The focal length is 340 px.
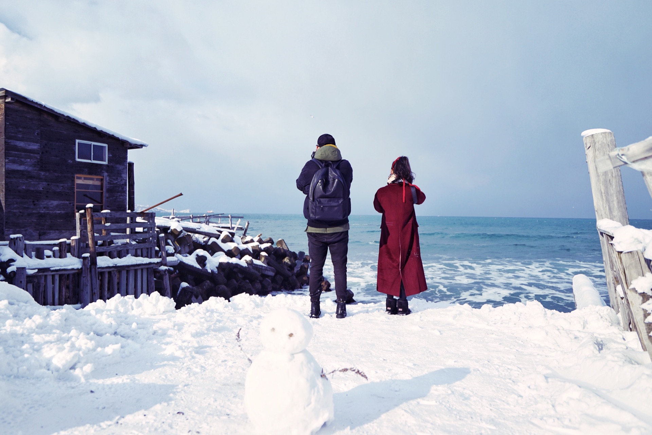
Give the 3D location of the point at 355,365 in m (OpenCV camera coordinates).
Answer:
(0.24, 1.20, 2.77)

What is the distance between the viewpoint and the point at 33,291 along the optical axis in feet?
23.4

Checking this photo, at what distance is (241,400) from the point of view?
7.06ft

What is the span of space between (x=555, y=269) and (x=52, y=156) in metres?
25.9

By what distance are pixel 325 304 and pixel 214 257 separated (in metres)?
8.20

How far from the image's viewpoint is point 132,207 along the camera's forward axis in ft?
49.6

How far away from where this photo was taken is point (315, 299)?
4.27 m

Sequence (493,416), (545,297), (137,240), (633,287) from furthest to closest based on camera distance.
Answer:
(545,297) > (137,240) > (633,287) > (493,416)

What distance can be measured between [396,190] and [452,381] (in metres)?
2.52

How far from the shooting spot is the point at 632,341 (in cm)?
303

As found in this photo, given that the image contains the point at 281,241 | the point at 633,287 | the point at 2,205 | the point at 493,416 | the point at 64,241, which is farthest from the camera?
the point at 281,241

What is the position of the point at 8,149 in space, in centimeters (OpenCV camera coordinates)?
(-1040, -223, 1120)

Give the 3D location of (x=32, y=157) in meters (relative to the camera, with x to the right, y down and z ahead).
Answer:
(-10.03, -2.04, 11.68)

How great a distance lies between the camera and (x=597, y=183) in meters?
3.86

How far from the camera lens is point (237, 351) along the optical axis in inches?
120

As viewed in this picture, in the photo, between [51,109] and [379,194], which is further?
[51,109]

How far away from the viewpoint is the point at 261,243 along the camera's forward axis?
15.4m

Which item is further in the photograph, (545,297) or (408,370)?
(545,297)

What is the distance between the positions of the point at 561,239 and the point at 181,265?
4618cm

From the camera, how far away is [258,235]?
16.8 meters

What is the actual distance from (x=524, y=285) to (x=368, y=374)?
15719mm

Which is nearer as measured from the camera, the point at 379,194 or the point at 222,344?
the point at 222,344

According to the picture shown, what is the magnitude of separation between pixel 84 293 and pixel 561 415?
29.6 ft
